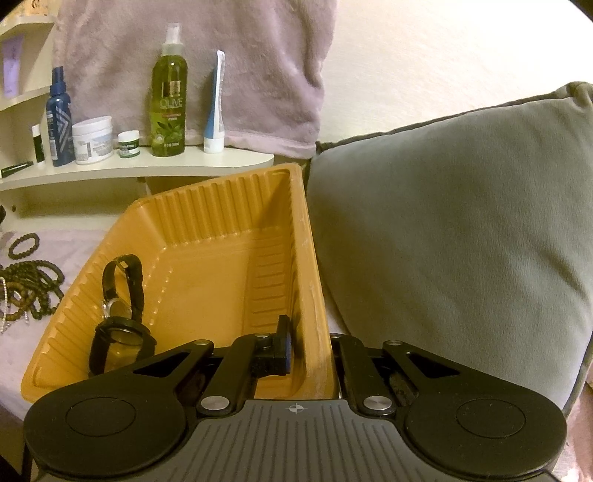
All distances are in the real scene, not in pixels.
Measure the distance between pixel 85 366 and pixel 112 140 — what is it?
33.1 centimetres

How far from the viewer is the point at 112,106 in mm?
294

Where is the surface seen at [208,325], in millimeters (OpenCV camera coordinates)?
(-67, 54, 201)

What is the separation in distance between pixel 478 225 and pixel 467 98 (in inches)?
16.69

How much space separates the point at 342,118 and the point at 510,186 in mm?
336

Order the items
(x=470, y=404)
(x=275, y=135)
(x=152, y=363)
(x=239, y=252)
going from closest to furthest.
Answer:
(x=470, y=404), (x=152, y=363), (x=239, y=252), (x=275, y=135)

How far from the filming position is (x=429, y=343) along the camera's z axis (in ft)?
0.586

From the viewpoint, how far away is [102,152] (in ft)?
0.966

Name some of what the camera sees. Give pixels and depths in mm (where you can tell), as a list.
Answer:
- bracelet (23, 245)
- grey cushion (456, 237): 168 mm
- orange tray (222, 237): 288 mm

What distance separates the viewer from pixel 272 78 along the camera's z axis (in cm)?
31.6

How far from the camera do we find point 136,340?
0.554 ft

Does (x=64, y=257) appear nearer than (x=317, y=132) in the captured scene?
Yes

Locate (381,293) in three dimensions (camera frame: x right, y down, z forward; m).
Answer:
(0.071, 0.032, 0.220)

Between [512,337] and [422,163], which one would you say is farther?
[422,163]

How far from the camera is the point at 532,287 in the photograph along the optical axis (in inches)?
4.89

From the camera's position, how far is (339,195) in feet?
0.931

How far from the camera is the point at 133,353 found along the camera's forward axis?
0.173m

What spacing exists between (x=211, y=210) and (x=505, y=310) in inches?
10.82
